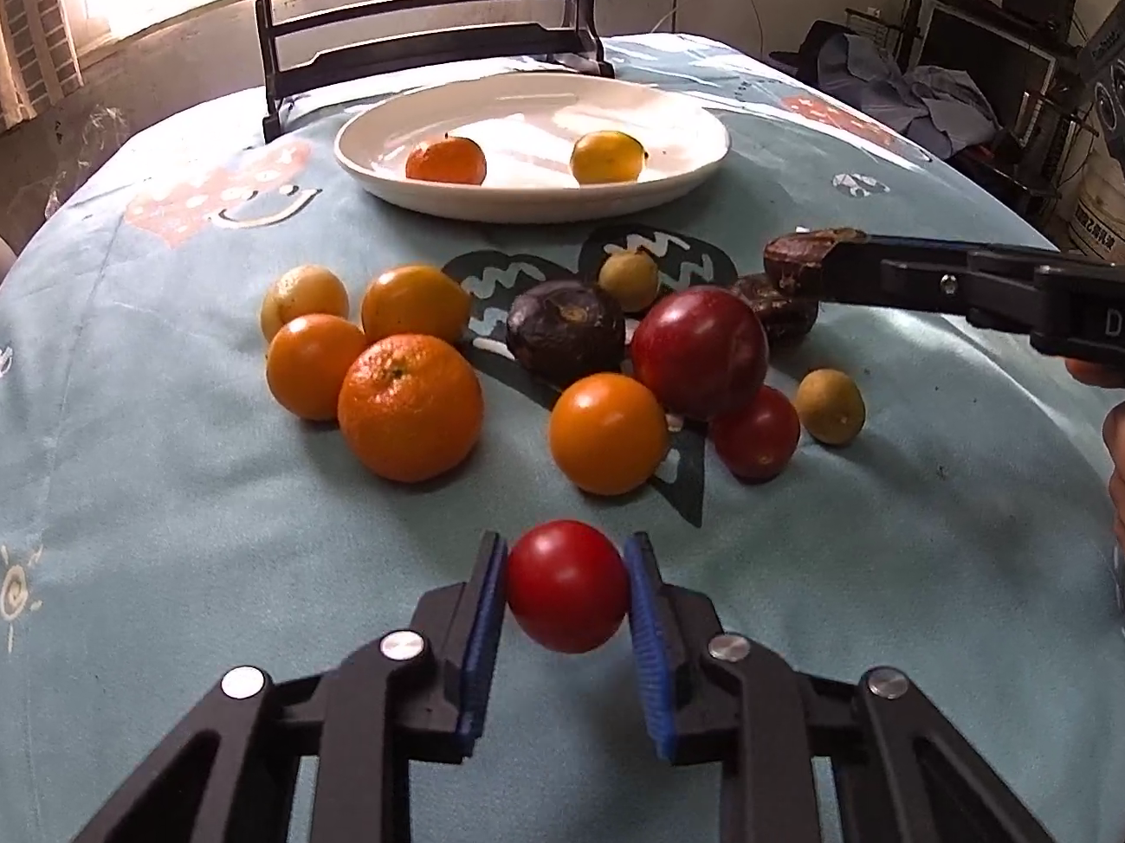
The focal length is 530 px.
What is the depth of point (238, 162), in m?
0.341
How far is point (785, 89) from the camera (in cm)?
48.7
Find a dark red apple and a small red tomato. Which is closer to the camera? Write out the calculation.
Dark red apple: pixel (700, 351), depth ≈ 13.9 cm
Small red tomato: pixel (565, 574), depth ≈ 10.6 cm
Compare the depths: 10.6 < 13.9
Answer: small red tomato
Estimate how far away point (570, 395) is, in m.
0.153
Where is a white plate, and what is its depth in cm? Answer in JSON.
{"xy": [526, 121], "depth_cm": 37.3}
